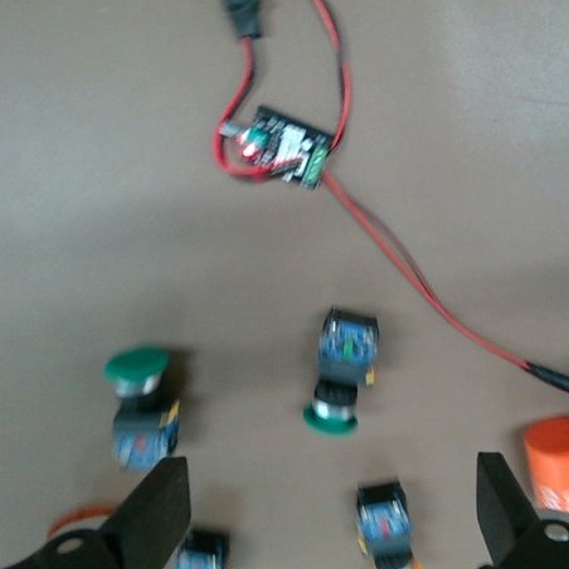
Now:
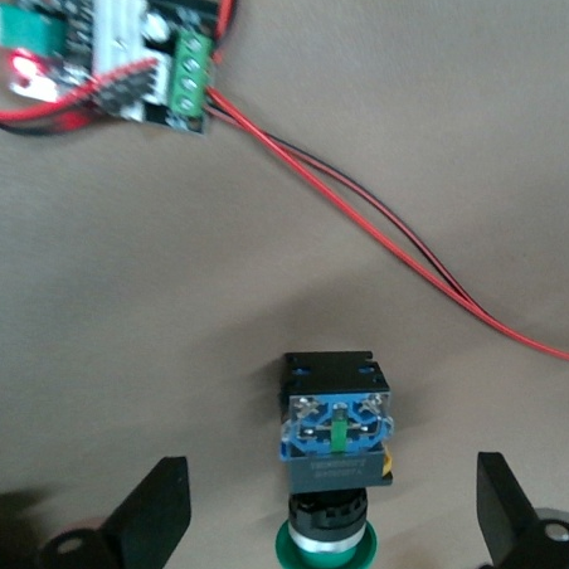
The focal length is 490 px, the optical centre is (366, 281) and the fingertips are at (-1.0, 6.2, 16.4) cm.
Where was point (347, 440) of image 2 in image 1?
[351, 355]
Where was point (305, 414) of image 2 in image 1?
[333, 336]
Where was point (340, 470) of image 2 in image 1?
[345, 371]
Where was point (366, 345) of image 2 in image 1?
[374, 313]
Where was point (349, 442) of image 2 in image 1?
[352, 357]
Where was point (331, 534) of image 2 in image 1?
[333, 406]
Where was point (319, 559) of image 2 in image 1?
[324, 420]
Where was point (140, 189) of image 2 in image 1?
[280, 211]
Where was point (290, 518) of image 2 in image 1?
[314, 395]
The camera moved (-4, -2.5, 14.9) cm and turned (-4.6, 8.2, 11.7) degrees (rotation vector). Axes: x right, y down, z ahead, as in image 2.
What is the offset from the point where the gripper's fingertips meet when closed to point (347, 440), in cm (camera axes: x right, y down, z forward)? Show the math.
In image 1: (351, 355)
Lens distortion: small
With the camera's turn undone = (351, 355) rotated by (4.6, -8.2, -11.7) degrees = (292, 325)
Shift in y = 325 − 440 = -115 px
Pixels from centre = 325 − 281 = 44 px
Depth = (focal length × move down − pixels from centre × move ahead) ÷ shift = (490 × (-2.5) − 44 × 14.9) ÷ (-115) = (-1225 − 655.6) ÷ (-115) = -1880.6 ÷ (-115) = 16.4 cm
Right of the camera = (x − centre x) × depth ÷ focal length = (347 − 366) × 16.4 ÷ 490 = -0.6 cm
Down from the camera = (y − centre y) × depth ÷ focal length = (440 − 281) × 16.4 ÷ 490 = 5.3 cm
From the fingertips = (right, down, depth) − fingertips = (-0.6, 5.3, 16.4) − (-1.0, 6.2, 16.4) = (0.4, -0.9, 0.0) cm
Between the fingers? yes
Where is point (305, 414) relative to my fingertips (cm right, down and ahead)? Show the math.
In image 1: (333, 336)
Lens distortion: small
With the camera's turn undone = (333, 336) rotated by (4.6, -8.2, -11.7) degrees = (270, 310)
Shift in y = 310 − 414 = -104 px
Pixels from centre = 310 − 281 = 29 px
Depth = (focal length × move down − pixels from centre × move ahead) ÷ shift = (490 × (-2.5) − 29 × 14.9) ÷ (-104) = (-1225 − 432.1) ÷ (-104) = -1657.1 ÷ (-104) = 15.9 cm
Right of the camera = (x − centre x) × depth ÷ focal length = (305 − 366) × 15.9 ÷ 490 = -2.0 cm
Down from the camera = (y − centre y) × depth ÷ focal length = (414 − 281) × 15.9 ÷ 490 = 4.3 cm
From the fingertips = (right, down, depth) − fingertips = (-2.0, 4.3, 15.9) − (-1.0, 6.2, 16.4) = (-1.0, -1.9, -0.5) cm
Between the fingers? no
